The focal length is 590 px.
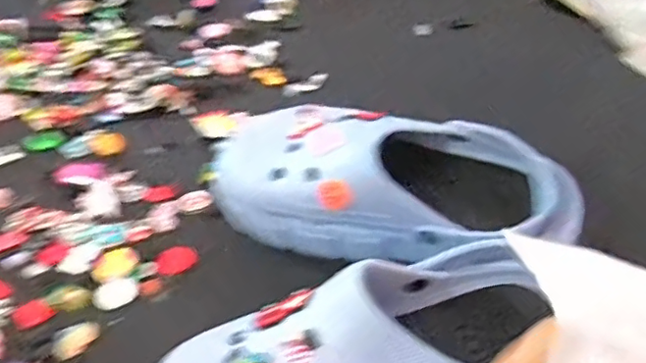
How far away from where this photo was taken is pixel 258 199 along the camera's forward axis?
0.42 m

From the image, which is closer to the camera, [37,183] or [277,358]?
[277,358]

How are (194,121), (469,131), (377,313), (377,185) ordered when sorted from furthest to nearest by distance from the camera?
(194,121) > (469,131) > (377,185) > (377,313)

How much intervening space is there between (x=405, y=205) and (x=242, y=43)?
1.271 ft

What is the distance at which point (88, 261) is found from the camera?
0.46 metres

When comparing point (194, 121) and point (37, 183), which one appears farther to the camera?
point (194, 121)

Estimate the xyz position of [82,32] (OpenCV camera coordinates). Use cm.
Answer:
(-27.8, -17.2, 68.3)

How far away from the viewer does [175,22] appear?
0.71 meters

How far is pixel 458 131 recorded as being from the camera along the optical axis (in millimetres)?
420

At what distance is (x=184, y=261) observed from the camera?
1.507 feet

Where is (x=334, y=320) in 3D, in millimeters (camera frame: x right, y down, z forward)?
(6, 71, 303)

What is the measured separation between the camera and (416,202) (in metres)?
0.38

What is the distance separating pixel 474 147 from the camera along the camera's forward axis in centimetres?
42.9

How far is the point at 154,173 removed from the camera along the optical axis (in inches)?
21.02

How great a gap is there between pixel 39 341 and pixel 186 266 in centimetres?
11.3

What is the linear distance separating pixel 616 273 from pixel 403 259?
24.8 cm

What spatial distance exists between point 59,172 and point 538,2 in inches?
23.82

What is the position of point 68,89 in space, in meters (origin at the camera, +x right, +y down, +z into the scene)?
(-0.262, -0.094, 0.606)

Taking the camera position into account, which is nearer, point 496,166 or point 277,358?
point 277,358

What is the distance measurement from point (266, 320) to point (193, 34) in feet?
1.51

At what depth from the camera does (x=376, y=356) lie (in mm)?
301

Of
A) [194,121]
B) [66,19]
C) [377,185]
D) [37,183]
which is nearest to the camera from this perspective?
[377,185]

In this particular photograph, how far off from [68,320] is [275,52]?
1.199 feet
